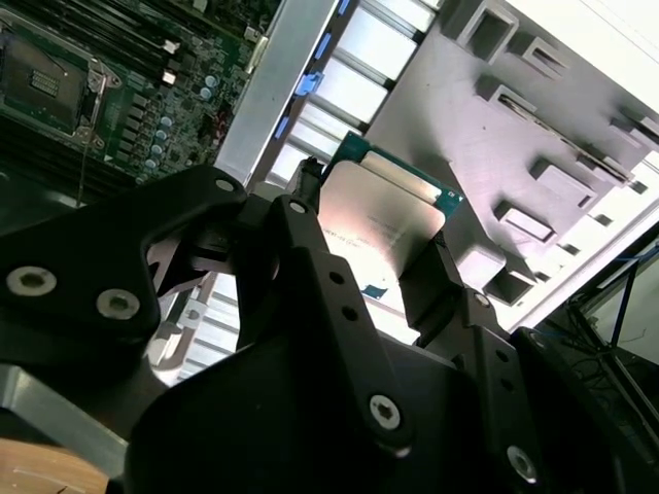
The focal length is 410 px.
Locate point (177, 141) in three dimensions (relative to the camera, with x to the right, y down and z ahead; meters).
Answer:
(-0.122, -0.084, 0.328)

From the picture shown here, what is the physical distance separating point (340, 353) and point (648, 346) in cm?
178.4

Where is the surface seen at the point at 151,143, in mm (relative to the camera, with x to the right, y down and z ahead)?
(-144, -82, 329)

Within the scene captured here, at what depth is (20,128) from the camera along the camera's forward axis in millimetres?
323

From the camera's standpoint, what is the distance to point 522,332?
114 millimetres

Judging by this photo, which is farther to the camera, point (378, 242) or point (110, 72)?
point (110, 72)

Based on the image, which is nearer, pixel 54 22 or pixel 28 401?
pixel 28 401

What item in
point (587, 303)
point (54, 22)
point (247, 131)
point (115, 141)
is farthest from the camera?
point (587, 303)

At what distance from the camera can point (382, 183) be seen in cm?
14.0

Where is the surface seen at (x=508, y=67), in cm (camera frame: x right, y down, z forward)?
(13.5, -13.4, 30.5)

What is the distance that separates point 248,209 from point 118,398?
0.063m

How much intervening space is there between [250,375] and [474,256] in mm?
194

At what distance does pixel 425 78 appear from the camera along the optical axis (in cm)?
31.3

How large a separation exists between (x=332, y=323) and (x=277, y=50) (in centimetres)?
12.1

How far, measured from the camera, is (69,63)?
296 mm

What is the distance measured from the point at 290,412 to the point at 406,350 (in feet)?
0.110

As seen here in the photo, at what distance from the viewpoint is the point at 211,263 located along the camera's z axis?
0.110 m

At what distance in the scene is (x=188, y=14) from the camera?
0.912ft

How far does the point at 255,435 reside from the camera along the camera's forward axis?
0.059 metres

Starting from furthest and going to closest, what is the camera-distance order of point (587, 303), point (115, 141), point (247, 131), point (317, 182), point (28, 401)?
point (587, 303), point (115, 141), point (247, 131), point (317, 182), point (28, 401)

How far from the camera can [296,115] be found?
32.0 cm

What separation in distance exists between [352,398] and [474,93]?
312 mm
